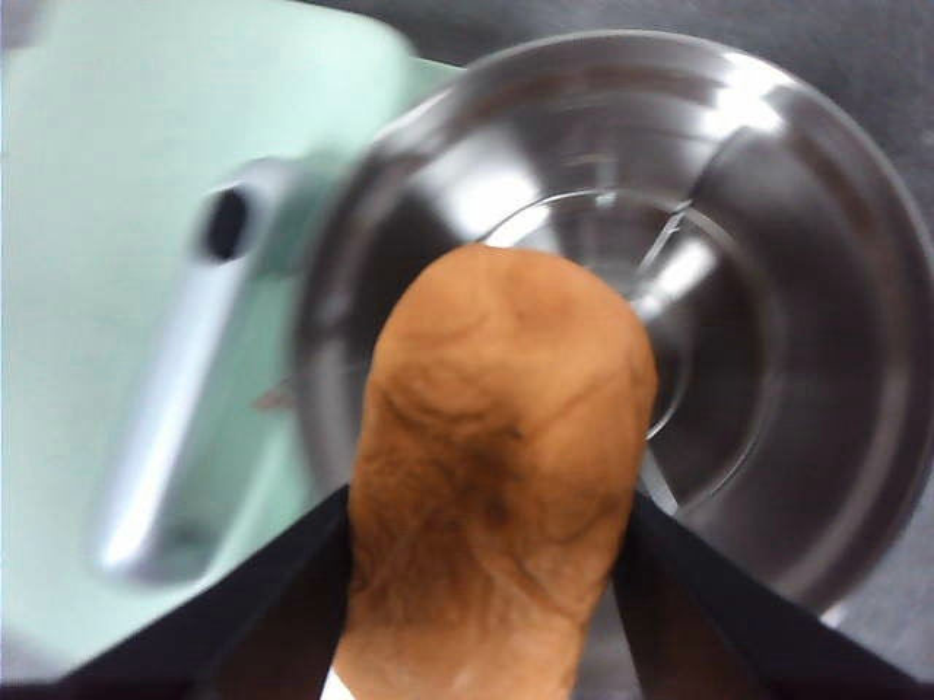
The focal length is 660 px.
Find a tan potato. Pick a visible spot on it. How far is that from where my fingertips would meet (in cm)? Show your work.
Where the fingertips would meet: at (484, 505), depth ≈ 12.3 cm
Tan potato: at (511, 387), depth ≈ 10.2 cm
Forward = object depth - fingertip depth = 10.2 - 12.3 = -2.1 cm
Right of the fingertips ≈ 0.4 cm
Down from the fingertips ≈ -2.4 cm
Distance = √(forward² + right² + down²) = √((-2.1)² + 0.4² + (-2.4)²) = 3.2 cm
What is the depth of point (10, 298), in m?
0.250
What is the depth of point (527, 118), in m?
0.175
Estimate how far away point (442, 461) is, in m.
0.104
